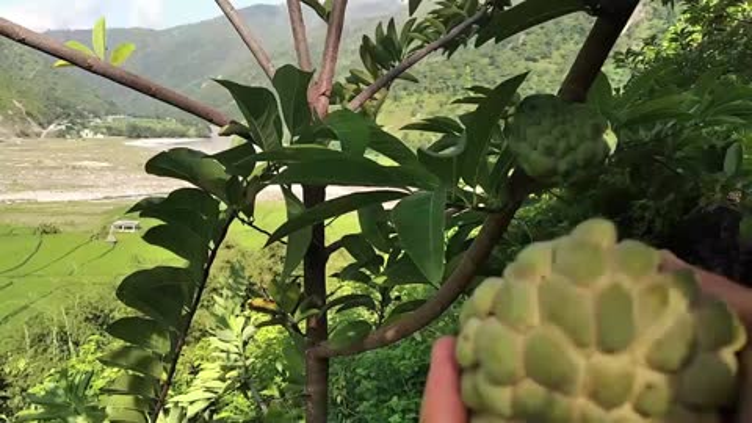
Input: Wider than 5 cm? I mean the small custard apple located at (x=558, y=138). (yes/no)
Output: yes
Input: Figure out whether the thin branch located at (x=448, y=285) or the small custard apple located at (x=558, y=138) is nearer the camera.
Output: the small custard apple
Input: How far away from the viewer does the green leaf located at (x=356, y=174) sit? A rough figure will do.
Output: 83 cm
